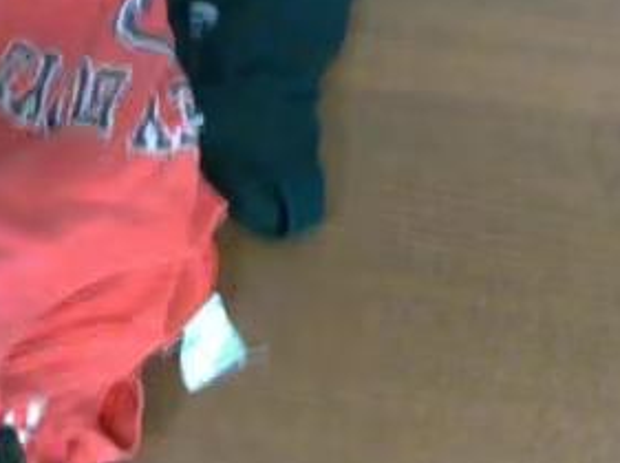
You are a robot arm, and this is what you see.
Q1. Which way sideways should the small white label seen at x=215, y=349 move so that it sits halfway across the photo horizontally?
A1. right

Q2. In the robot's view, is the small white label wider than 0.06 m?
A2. No

